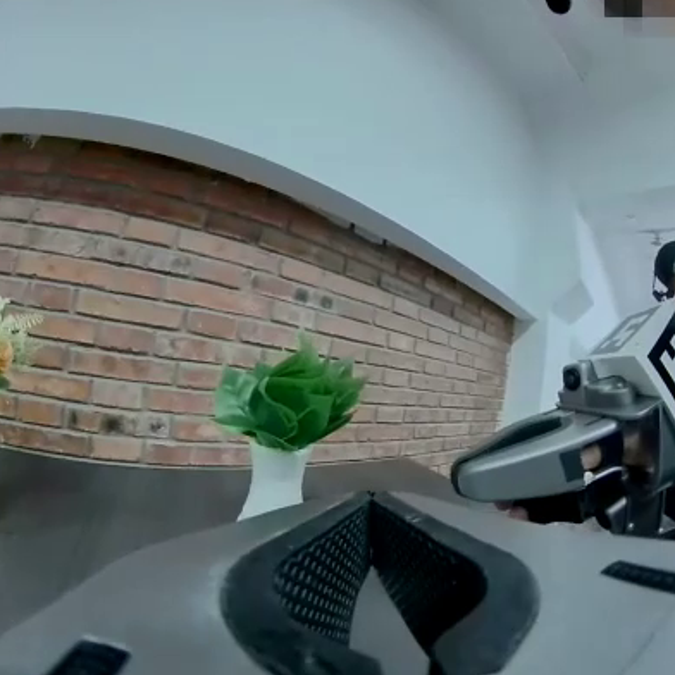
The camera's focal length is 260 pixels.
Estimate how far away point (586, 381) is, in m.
0.16
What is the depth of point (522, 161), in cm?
111.0
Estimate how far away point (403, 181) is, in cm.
63.6
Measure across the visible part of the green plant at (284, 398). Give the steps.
Real size: about 9.7 cm
Edge pixels: (263, 445), (310, 344)
Apparent size = sqrt((310 - 263)^2 + (445 - 344)^2) = 111 px
